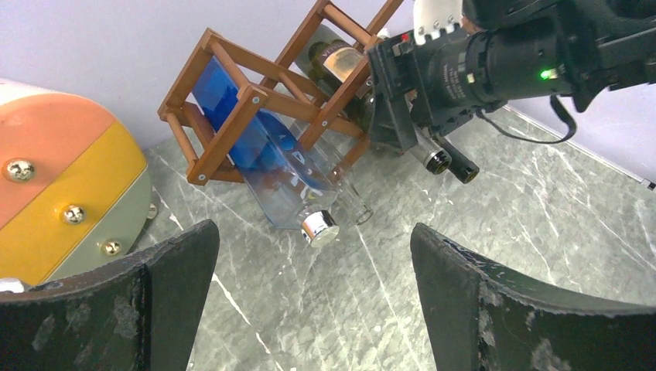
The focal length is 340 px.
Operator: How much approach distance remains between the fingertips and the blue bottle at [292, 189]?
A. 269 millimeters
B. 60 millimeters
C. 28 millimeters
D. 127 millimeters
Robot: D.
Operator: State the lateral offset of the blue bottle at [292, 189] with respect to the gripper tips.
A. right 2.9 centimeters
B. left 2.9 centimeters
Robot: B.
